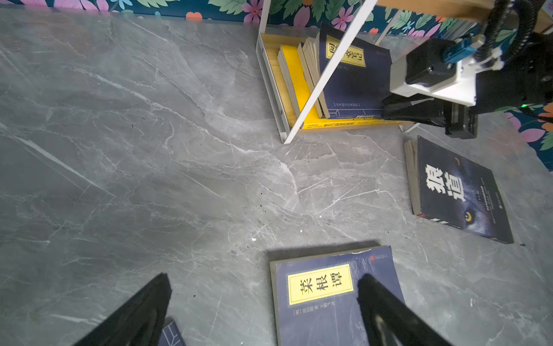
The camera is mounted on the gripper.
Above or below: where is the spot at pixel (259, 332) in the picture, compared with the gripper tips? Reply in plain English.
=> The spot at pixel (259, 332) appears below the gripper tips in the picture.
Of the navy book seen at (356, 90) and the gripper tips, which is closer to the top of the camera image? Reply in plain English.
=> The navy book seen at (356, 90) is closer to the top edge than the gripper tips.
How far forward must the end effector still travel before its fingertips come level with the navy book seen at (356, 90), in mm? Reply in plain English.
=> Looks like 256 mm.
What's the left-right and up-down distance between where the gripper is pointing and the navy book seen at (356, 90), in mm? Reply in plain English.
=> 136 mm to the right and 61 mm up in the tool frame.
